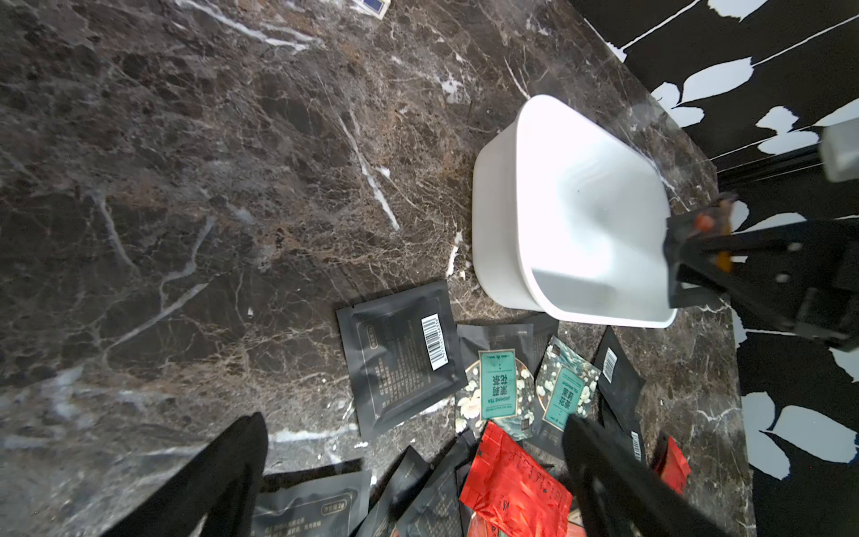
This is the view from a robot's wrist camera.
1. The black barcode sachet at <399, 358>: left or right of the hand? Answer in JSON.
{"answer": "left"}
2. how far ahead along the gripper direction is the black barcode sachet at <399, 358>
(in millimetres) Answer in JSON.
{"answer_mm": 92}
